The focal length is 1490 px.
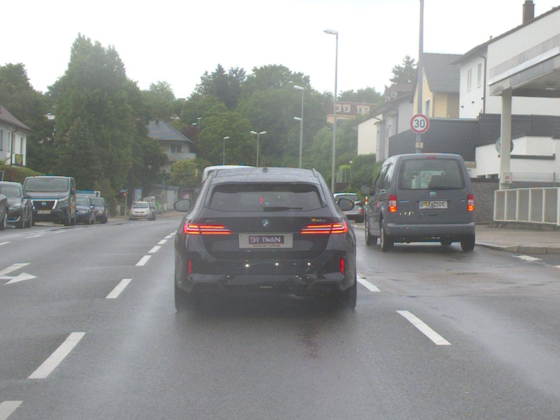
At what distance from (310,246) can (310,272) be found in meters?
0.26

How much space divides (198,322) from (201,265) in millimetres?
544

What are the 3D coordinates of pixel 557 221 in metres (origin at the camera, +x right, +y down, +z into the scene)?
(7.73, 0.32, 41.45)

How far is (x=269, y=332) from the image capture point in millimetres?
14275

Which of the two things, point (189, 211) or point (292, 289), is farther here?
point (189, 211)

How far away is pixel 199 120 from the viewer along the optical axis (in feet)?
47.0

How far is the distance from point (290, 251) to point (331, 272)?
43 cm

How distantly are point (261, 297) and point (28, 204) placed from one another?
3373cm

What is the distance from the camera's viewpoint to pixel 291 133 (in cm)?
1432

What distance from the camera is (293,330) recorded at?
1420 cm

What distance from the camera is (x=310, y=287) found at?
1436 centimetres

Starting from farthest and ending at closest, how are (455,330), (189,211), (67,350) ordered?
(189,211), (455,330), (67,350)

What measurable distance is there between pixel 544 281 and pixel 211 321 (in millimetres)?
6516

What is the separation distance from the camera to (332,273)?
47.0ft

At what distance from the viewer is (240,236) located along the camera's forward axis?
14.4 meters

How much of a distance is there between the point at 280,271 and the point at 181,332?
1.10m

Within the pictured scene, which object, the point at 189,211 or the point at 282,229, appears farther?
the point at 189,211

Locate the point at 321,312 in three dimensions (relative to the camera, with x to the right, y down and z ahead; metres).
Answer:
(0.40, 0.99, 14.45)

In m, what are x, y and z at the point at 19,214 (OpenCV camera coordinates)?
(-7.67, 0.13, 44.26)

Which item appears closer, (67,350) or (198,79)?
(67,350)

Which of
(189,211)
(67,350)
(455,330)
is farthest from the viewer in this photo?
(189,211)

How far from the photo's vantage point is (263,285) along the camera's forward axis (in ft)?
46.9

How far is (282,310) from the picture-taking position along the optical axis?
14.4 metres
